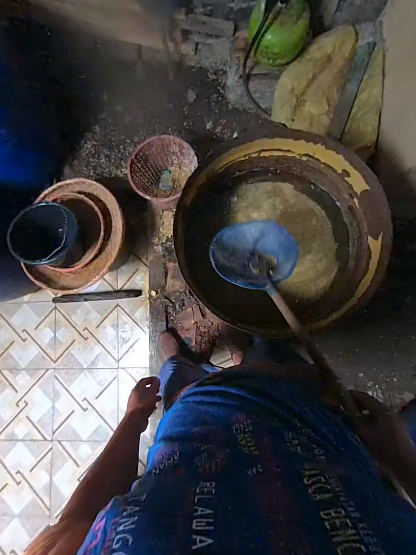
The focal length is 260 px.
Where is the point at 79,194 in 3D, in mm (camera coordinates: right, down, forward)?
(-651, -424, 1307)

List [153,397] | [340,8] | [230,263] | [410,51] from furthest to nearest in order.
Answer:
[340,8] > [410,51] > [230,263] > [153,397]

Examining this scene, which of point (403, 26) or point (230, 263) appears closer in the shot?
point (230, 263)

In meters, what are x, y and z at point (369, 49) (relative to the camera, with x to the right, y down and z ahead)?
(0.790, -1.113, 1.255)

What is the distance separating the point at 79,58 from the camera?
134.7cm

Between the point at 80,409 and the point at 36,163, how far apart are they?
1.456 m

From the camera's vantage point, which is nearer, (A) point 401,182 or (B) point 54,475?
(A) point 401,182

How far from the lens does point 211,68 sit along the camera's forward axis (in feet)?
4.602

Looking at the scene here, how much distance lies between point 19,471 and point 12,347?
2.286ft

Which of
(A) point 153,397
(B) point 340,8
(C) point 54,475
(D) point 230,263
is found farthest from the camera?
(C) point 54,475

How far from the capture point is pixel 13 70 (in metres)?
1.310

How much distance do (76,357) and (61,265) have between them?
585mm

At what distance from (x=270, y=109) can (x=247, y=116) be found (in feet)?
0.392

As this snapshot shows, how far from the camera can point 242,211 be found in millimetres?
1007

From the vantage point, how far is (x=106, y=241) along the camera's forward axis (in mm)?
1298

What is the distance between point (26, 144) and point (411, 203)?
2042 mm

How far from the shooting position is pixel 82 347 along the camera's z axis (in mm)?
1547

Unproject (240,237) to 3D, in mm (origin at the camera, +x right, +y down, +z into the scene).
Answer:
(91, -113, 725)

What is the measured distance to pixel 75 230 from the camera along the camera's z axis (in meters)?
1.178

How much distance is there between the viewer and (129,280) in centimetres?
151.3

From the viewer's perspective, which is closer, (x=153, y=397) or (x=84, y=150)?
(x=153, y=397)

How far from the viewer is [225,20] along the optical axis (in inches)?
49.50

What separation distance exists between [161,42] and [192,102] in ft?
0.987
